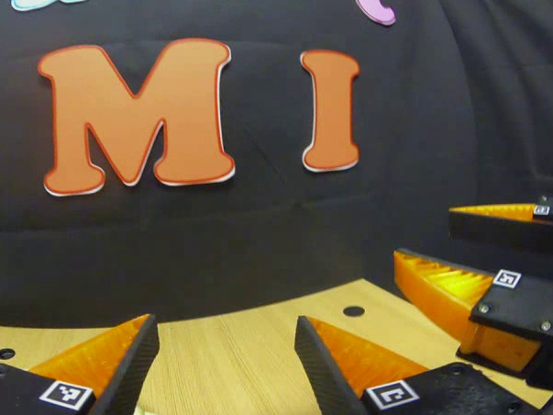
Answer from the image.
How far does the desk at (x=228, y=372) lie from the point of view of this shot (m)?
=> About 0.521 meters.
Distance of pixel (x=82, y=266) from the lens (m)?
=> About 0.528 meters.
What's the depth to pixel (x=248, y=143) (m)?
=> About 0.616 meters.
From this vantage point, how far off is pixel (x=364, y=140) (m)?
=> About 0.698 meters.
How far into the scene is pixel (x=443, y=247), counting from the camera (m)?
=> About 0.733 meters.
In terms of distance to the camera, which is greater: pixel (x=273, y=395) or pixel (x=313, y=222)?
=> Pixel (x=313, y=222).
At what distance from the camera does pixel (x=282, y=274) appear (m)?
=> About 0.770 meters.
